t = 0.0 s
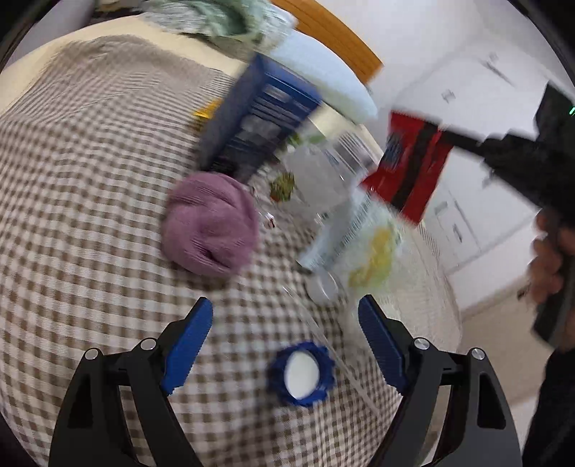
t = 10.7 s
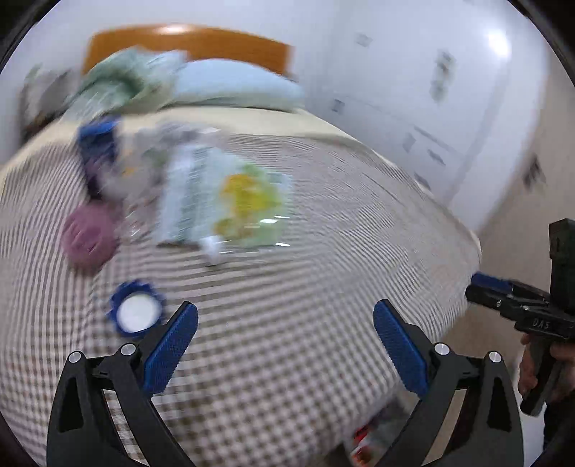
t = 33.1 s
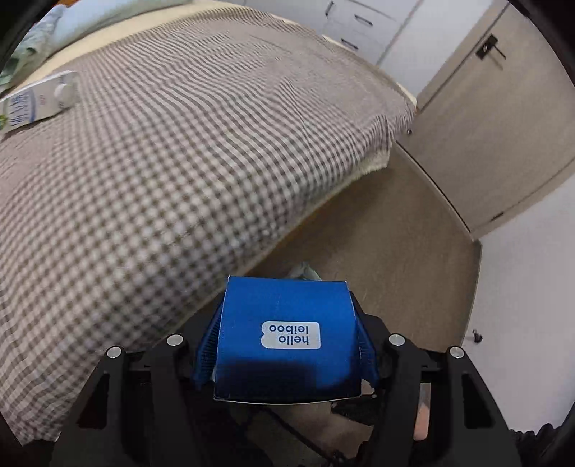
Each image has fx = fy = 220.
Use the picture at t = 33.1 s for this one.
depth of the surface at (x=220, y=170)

Roughly 0.189 m.

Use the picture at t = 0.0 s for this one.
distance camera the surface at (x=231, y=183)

That's 0.166 m.

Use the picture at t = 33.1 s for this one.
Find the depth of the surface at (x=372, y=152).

0.329 m.

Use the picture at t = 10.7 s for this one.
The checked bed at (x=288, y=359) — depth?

The checked bed at (x=288, y=359) sits about 0.179 m away.

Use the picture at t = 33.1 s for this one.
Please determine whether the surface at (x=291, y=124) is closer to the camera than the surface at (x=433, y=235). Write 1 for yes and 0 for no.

1

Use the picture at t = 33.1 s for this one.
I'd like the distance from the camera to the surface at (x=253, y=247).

Its depth is about 0.212 m.

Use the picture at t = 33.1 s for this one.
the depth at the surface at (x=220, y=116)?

It's roughly 0.221 m from the lens.

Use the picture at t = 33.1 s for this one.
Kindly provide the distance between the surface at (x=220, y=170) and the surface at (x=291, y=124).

About 0.121 m, straight-line.

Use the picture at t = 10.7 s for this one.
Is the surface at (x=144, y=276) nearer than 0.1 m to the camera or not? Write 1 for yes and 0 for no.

0

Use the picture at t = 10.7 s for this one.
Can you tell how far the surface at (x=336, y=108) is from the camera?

Its depth is about 1.745 m.

